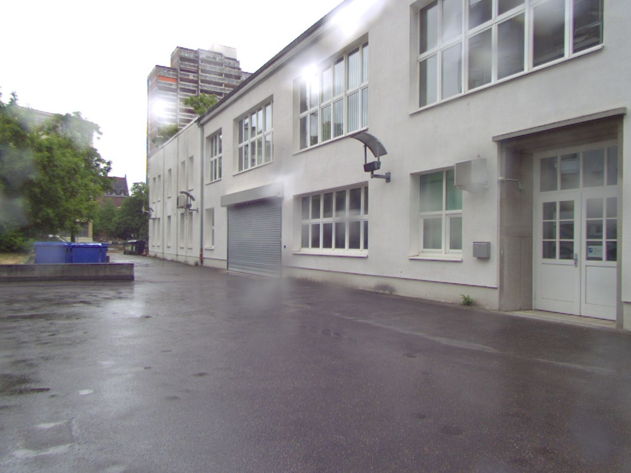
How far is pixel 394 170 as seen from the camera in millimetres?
13053

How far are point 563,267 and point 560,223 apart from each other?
0.86m

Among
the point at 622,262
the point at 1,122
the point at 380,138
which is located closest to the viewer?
the point at 622,262

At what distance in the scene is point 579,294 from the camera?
9.66m

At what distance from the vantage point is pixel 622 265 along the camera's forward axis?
8298mm

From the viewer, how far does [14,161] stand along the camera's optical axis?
2033 cm

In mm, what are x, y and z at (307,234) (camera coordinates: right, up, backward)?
(-344, 64, -19285)

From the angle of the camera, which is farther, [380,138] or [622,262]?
[380,138]

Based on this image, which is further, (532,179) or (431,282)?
(431,282)

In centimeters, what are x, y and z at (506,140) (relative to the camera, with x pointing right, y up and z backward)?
(393, 191, -1018)

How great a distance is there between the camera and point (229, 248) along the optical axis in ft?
79.5

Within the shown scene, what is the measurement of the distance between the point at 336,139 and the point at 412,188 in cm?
398

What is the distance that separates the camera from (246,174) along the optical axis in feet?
73.1

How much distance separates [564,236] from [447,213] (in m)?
2.62

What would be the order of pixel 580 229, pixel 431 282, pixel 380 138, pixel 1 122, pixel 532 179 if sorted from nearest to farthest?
1. pixel 580 229
2. pixel 532 179
3. pixel 431 282
4. pixel 380 138
5. pixel 1 122

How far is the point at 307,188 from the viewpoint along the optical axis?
56.4ft

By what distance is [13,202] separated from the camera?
20.5m

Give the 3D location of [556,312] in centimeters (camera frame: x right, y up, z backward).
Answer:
(477, -146, -982)

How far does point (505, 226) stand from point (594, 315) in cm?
225

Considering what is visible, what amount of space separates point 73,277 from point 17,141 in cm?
1091

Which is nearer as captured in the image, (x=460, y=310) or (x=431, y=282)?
(x=460, y=310)

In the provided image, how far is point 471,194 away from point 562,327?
366 cm

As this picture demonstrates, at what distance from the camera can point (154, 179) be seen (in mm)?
40766
